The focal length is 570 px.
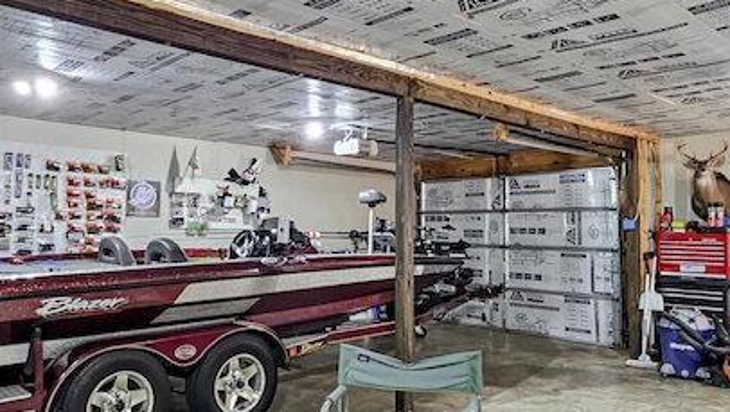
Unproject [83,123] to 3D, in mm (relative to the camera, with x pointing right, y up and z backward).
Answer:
(-3026, 890, -5986)

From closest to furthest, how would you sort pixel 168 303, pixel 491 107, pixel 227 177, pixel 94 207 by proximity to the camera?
pixel 168 303 < pixel 491 107 < pixel 94 207 < pixel 227 177

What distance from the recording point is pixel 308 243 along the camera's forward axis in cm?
550

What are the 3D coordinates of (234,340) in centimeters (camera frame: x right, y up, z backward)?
(-90, -93, -391)

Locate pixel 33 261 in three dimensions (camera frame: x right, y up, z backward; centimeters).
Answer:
(-256, -43, -428)

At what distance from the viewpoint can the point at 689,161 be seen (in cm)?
682

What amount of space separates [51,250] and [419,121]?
4121mm

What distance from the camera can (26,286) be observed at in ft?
9.99

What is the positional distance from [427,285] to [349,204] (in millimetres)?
3300

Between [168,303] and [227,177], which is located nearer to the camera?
[168,303]

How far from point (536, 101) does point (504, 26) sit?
2119 mm

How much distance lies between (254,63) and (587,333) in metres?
5.91

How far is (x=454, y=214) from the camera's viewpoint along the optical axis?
8.92 metres

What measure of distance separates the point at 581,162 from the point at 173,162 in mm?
5169

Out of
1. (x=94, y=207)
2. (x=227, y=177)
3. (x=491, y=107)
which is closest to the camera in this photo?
(x=491, y=107)

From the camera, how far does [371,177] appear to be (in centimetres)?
923

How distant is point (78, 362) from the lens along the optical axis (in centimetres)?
323

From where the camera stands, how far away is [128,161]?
21.0 ft

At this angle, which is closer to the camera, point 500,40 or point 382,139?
point 500,40

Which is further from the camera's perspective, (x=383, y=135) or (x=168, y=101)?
(x=383, y=135)

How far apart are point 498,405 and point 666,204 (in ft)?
13.3

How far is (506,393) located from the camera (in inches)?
197

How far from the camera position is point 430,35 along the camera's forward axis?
3543 millimetres
